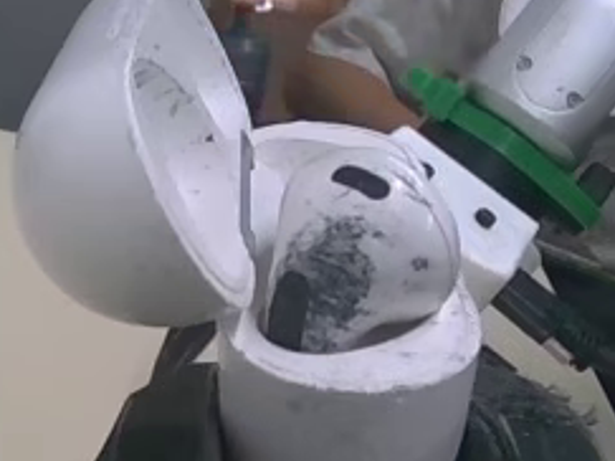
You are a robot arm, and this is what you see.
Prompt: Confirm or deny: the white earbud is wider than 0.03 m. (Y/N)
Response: N

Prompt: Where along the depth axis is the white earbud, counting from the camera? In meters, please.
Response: 0.073 m

